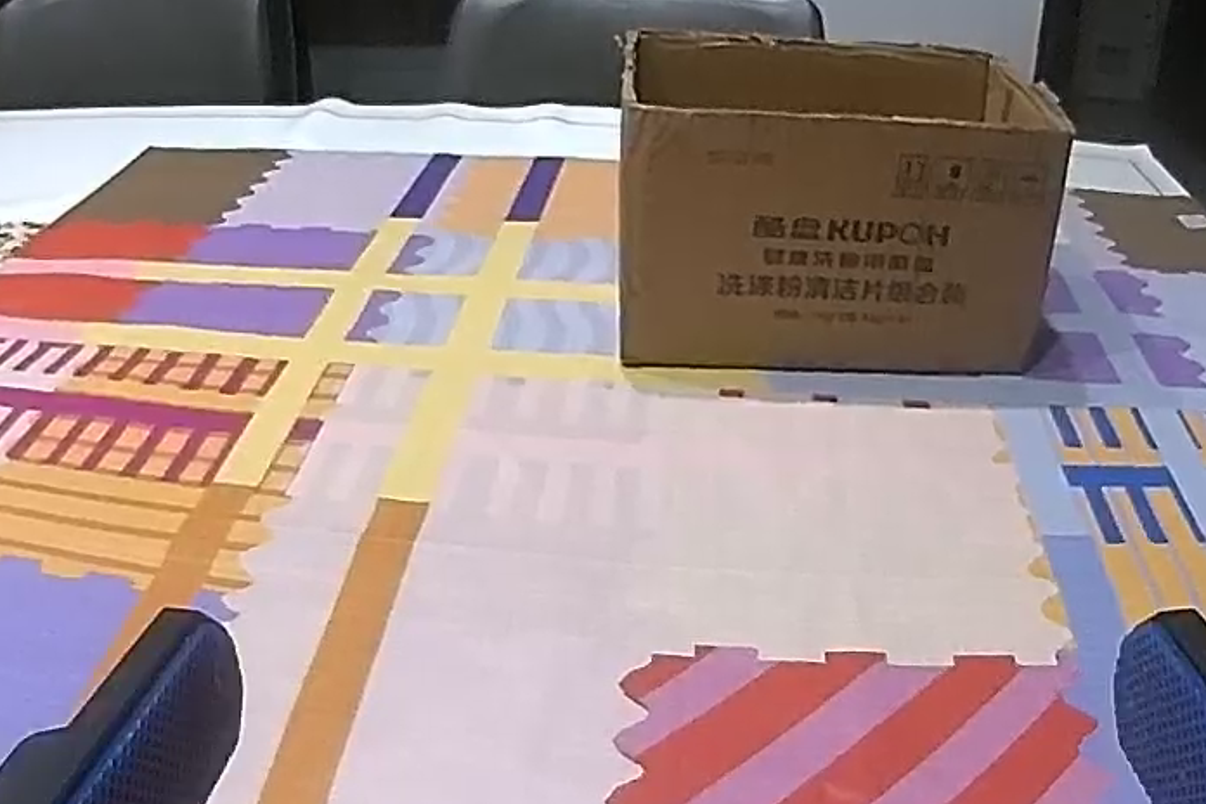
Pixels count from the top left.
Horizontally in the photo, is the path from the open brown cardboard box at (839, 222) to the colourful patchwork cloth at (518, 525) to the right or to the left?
Left.

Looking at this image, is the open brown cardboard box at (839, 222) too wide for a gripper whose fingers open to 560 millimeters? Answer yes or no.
No.

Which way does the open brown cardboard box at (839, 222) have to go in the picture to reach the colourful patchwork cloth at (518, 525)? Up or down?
Down.

